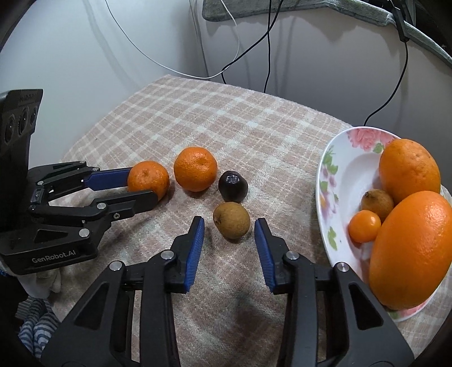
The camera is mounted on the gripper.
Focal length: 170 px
The straight-line distance between the flowered plate located at (347, 171) and the dark fruit located at (233, 186) is 10 centimeters.
Width-wise, the brown fruit located at (231, 218) comes in at 2 centimeters.
Looking through the camera, the flowered plate is about 12 centimeters away.
